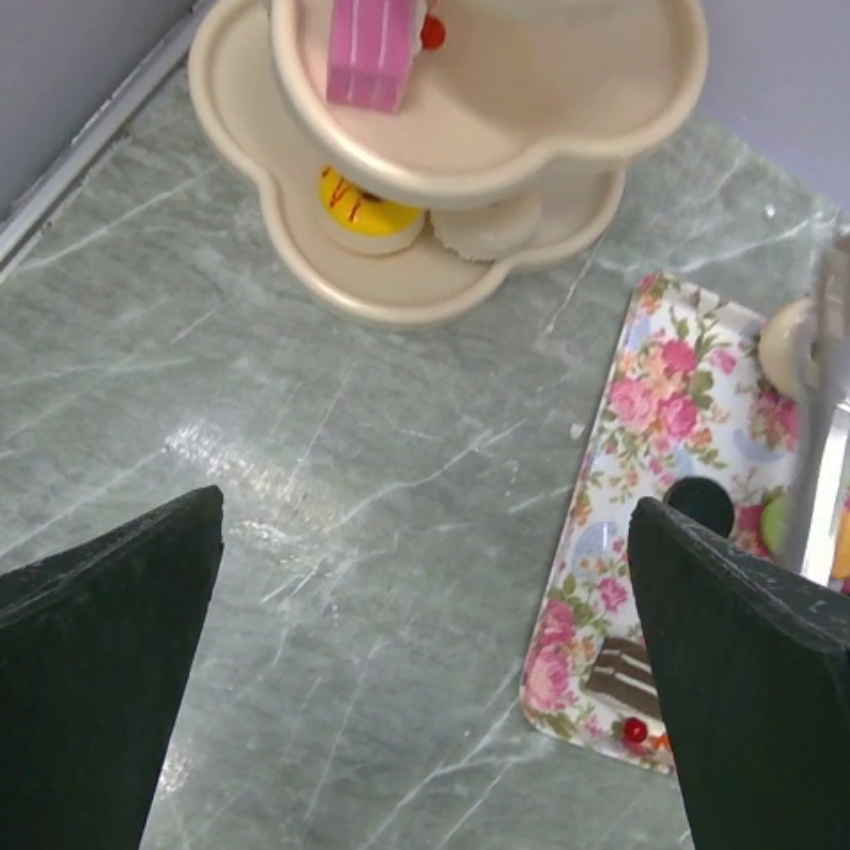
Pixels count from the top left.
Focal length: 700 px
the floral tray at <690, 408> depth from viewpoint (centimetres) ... 46.0
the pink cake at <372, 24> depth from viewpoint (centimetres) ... 28.6
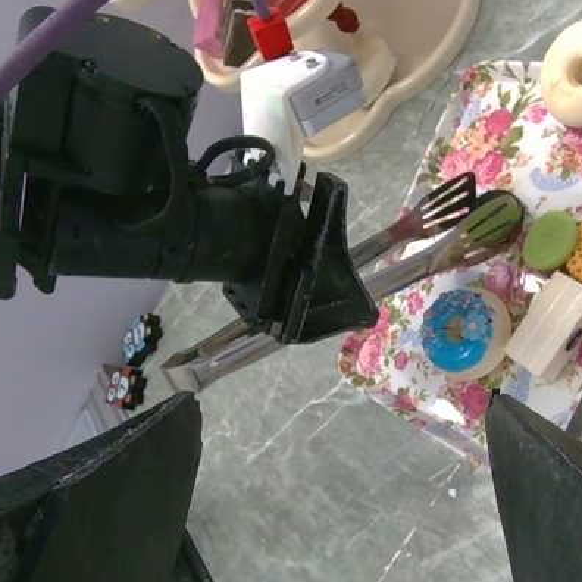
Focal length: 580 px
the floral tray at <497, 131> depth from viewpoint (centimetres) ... 47.4
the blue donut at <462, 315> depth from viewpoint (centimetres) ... 42.1
